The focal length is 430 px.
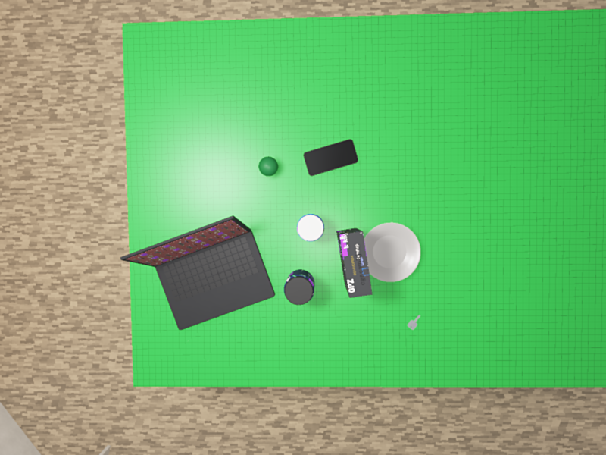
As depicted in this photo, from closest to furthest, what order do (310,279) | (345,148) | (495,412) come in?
(310,279) → (345,148) → (495,412)

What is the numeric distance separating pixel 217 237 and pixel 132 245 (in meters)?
0.287

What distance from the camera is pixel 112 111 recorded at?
1.916 meters

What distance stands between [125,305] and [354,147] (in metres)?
1.330

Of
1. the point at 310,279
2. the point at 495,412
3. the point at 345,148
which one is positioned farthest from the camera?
the point at 495,412

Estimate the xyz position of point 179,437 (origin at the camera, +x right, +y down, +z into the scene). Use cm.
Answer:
(-56.6, 96.3, 196.8)

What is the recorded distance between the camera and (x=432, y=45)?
122.5 cm

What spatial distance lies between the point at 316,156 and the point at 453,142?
39.7 cm

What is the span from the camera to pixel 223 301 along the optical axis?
4.150 feet

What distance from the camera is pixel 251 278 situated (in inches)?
49.57

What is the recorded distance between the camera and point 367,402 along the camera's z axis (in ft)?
6.335

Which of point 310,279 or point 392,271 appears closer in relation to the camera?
point 310,279

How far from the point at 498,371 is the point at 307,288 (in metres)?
0.632

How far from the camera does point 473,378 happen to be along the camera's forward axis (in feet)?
4.137

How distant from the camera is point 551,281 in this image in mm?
1241

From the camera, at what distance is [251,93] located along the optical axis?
1249 millimetres

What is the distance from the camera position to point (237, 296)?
126.3 cm

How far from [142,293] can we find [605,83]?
147.2cm

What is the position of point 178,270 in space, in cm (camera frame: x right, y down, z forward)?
(-36.8, 12.6, 126.5)

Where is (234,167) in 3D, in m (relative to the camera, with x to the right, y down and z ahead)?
(-0.202, -0.177, 1.259)

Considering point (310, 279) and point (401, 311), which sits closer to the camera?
point (310, 279)

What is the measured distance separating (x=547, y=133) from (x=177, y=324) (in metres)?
1.209

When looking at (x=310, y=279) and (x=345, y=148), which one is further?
(x=345, y=148)
